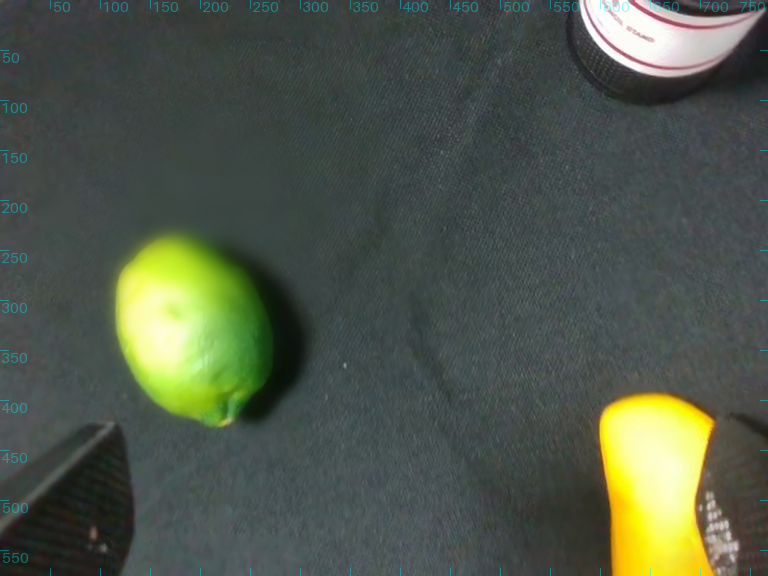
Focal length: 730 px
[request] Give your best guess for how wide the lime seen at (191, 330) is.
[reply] It measures about 7.7 centimetres.
